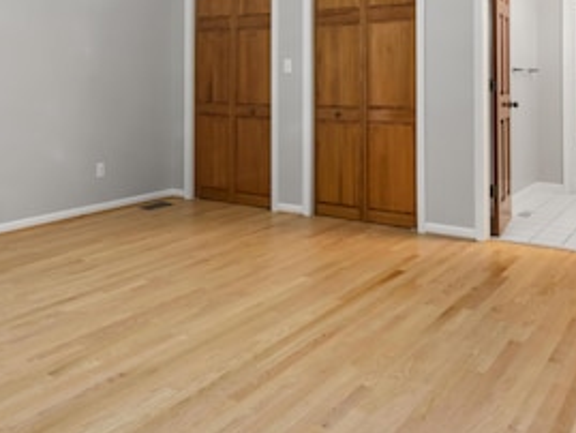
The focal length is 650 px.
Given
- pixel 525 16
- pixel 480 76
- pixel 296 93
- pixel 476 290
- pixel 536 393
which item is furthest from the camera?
pixel 525 16

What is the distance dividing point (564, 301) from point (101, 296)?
234cm

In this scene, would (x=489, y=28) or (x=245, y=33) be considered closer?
(x=489, y=28)

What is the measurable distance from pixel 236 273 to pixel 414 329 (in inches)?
47.0

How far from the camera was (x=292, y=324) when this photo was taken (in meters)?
3.02

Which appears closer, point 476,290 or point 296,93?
point 476,290

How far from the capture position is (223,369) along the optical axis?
2.56 metres

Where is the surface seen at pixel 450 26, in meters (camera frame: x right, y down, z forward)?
(1.16, -1.36, 4.50)

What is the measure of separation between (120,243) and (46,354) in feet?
5.99

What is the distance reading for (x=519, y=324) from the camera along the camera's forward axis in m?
3.05

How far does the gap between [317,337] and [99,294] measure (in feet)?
4.06

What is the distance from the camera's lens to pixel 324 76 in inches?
205

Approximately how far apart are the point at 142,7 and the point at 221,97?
108cm

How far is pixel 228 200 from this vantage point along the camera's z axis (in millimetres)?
5919

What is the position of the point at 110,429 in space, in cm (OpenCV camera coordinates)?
(-56, 65, 213)

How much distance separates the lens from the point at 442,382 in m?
2.47

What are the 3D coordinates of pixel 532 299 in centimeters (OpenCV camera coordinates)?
(124, 40, 340)

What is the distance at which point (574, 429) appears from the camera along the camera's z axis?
2.16m

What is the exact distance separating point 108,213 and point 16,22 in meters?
1.71

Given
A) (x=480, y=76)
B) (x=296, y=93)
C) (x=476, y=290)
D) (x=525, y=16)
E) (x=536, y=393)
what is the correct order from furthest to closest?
(x=525, y=16) > (x=296, y=93) > (x=480, y=76) > (x=476, y=290) > (x=536, y=393)

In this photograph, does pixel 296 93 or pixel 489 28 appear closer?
pixel 489 28

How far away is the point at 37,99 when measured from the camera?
4868 mm

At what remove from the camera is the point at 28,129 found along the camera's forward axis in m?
4.84
